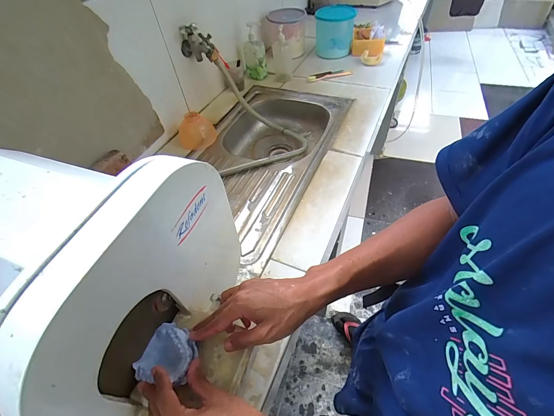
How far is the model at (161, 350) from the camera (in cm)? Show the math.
Endpoints: (140, 357), (197, 357)
True size ≈ 7.1 cm
Size in the image = 197 - 140 = 57 px
Focal length ≈ 280 px
Depth = focal length · true size / size in the image = 280 · 7.1 / 57 = 34.9 cm
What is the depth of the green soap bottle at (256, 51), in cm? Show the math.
Endpoints: (251, 21), (257, 80)
True size ≈ 23.4 cm
Size in the image = √((257 - 251)² + (80 - 21)²) = 59 px
Depth = focal length · true size / size in the image = 280 · 23.4 / 59 = 111.1 cm
